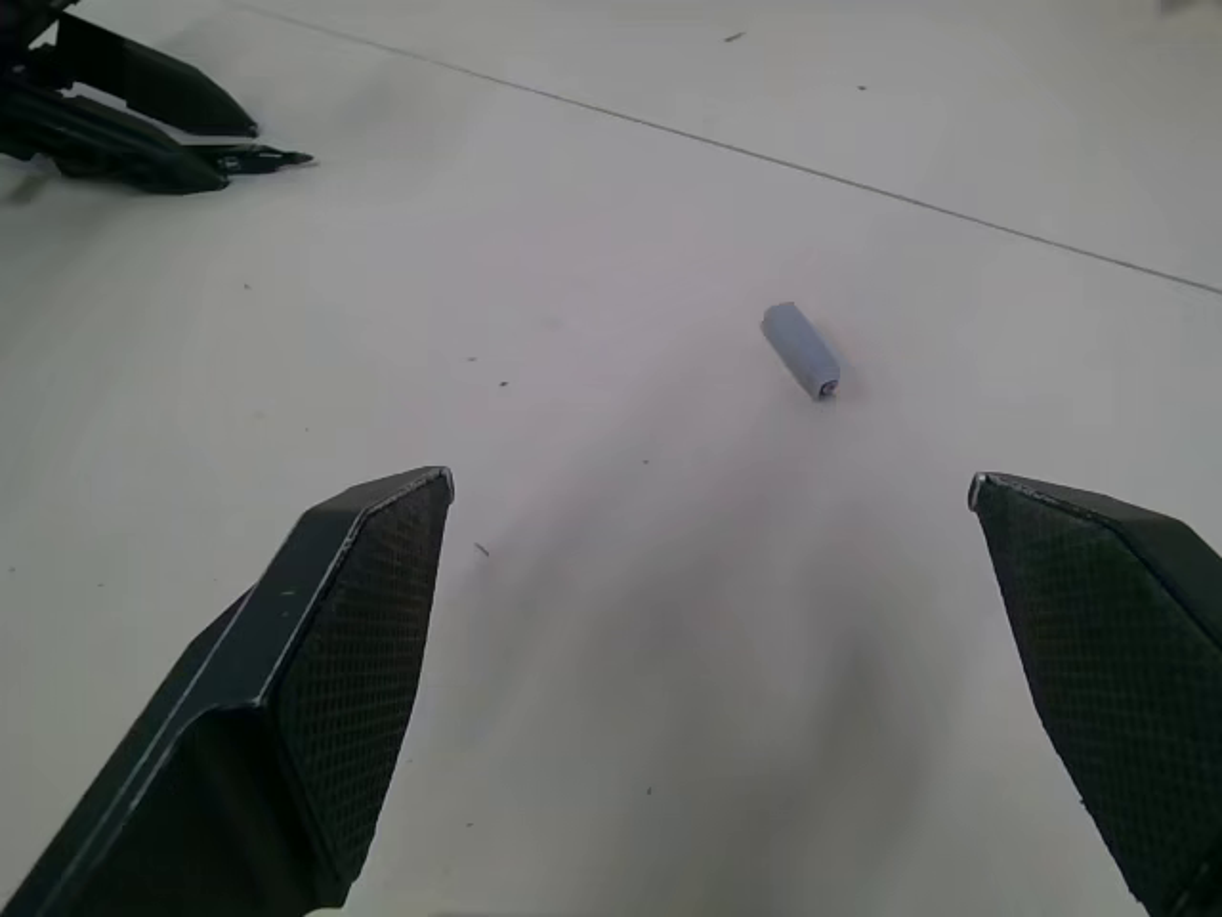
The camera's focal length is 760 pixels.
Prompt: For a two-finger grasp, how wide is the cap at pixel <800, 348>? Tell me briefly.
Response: The cap at pixel <800, 348>: about 0.013 meters.

